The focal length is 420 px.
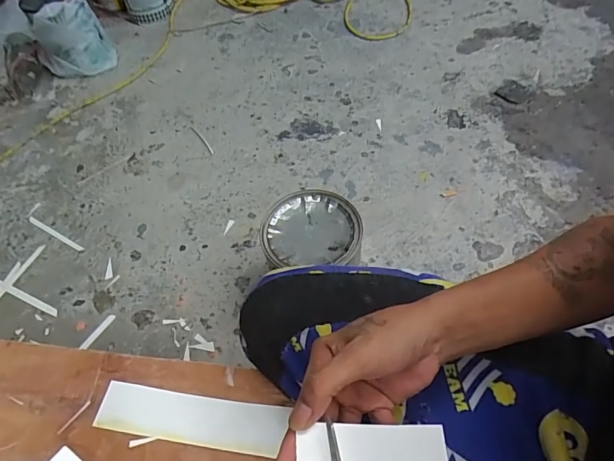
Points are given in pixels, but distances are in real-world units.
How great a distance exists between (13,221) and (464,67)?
1.23 meters

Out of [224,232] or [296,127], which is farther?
[296,127]

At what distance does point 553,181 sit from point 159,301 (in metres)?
0.89

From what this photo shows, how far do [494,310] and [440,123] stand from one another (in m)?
0.82

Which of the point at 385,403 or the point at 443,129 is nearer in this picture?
the point at 385,403

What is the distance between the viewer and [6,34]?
1319mm

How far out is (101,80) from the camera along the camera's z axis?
4.126ft

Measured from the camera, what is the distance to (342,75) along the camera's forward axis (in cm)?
117.8

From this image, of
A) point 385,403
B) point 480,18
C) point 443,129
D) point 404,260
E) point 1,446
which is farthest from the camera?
point 480,18

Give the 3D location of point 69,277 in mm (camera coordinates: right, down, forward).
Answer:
(-505, 99, 888)

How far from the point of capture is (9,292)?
88.3cm

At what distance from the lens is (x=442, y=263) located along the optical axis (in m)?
0.84

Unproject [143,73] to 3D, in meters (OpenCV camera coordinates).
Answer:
(-0.501, -0.479, 1.274)

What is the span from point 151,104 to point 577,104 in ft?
3.74

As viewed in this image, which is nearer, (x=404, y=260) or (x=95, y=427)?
(x=95, y=427)

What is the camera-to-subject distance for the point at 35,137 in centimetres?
112.3

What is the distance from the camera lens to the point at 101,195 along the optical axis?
101.9cm

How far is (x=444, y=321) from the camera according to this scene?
12.21 inches

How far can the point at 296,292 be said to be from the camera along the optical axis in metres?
0.47

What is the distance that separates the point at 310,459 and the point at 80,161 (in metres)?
1.06

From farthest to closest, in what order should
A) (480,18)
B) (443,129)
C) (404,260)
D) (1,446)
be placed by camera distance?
1. (480,18)
2. (443,129)
3. (404,260)
4. (1,446)

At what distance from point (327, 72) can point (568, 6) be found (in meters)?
0.80

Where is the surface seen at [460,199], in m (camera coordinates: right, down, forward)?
(0.341, -0.069, 0.923)
